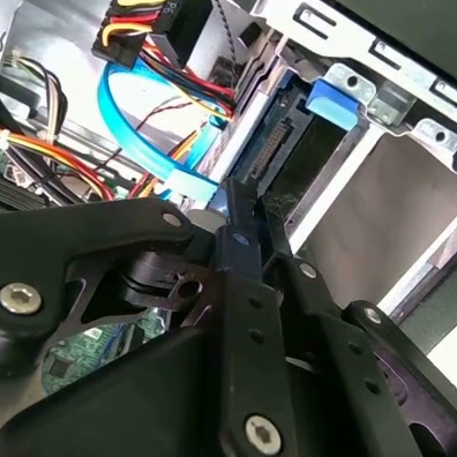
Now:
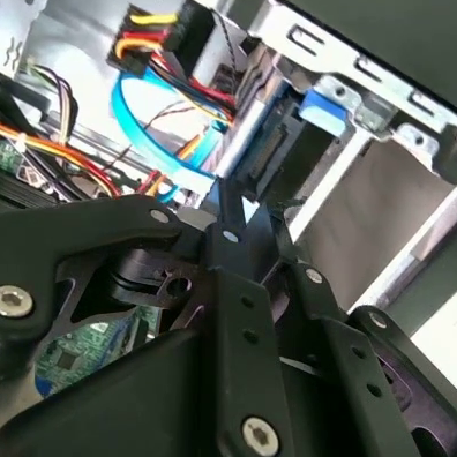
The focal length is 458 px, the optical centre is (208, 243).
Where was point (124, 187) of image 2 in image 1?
[118, 188]
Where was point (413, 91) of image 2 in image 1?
[436, 80]
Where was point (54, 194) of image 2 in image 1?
[43, 195]
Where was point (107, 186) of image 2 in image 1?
[99, 187]
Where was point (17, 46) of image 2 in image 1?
[1, 37]
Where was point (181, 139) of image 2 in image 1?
[177, 136]
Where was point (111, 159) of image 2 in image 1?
[104, 158]
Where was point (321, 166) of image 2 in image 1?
[330, 166]
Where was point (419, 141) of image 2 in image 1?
[440, 137]
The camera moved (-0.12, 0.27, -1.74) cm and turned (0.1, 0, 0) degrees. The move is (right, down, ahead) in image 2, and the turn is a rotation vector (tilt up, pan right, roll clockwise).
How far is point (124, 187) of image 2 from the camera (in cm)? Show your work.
In image 1: (118, 188)
Lens distortion: small
Without the rotation = (118, 188) rotated by (-0.1, 0, 0) degrees = (118, 189)
Shift in x = 118 - 124 = -6 px, too small to triangulate
Depth ≈ 34.6 cm
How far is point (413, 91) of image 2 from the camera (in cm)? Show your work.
In image 1: (436, 80)
Lens distortion: small
Without the rotation = (436, 80) rotated by (-0.1, 0, 0) degrees = (436, 81)
Shift in x = 436 - 413 = 23 px
Pixels from centre = 436 - 208 = 228 px
Depth = (focal length · move right - pixels from centre · move ahead) / shift = (458 · (-0.12) - 228 · (-1.74)) / 23 = (-54.96 - (-396.72)) / 23 = 341.76 / 23 = 14.9 cm
